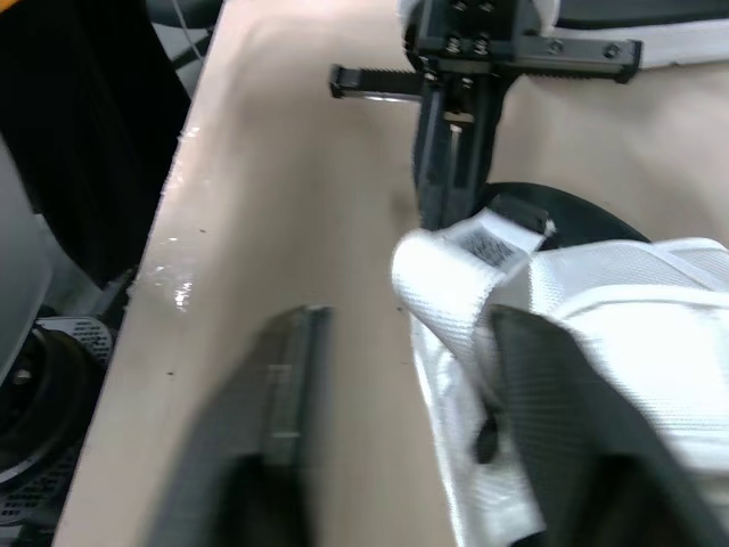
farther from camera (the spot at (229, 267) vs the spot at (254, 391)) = spot at (229, 267)
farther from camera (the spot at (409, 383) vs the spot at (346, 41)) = spot at (346, 41)
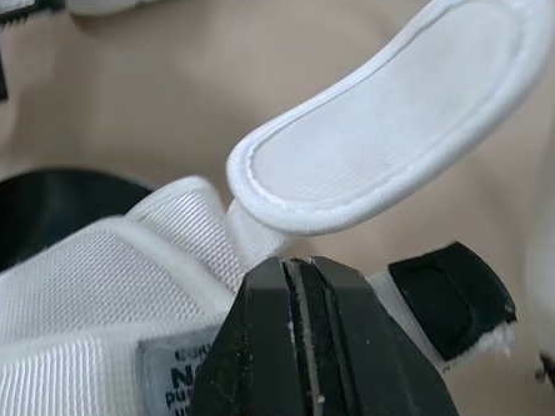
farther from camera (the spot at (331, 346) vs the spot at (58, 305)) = spot at (58, 305)
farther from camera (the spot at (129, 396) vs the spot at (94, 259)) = spot at (94, 259)
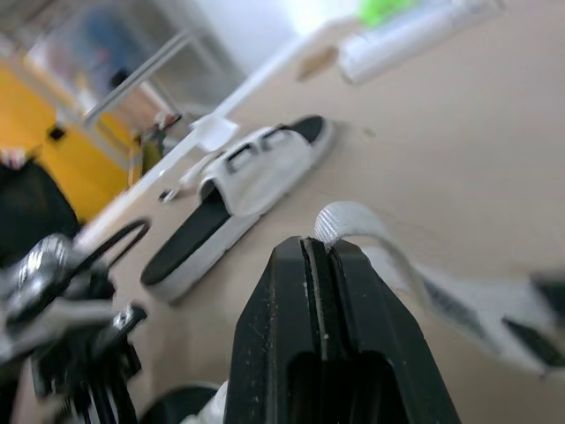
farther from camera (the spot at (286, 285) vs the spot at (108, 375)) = spot at (108, 375)
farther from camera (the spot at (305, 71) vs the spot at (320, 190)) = spot at (305, 71)
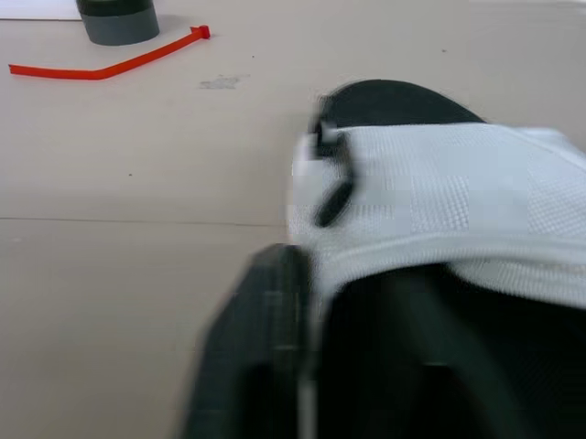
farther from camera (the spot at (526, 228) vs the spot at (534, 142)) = spot at (534, 142)
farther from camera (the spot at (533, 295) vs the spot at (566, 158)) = spot at (566, 158)
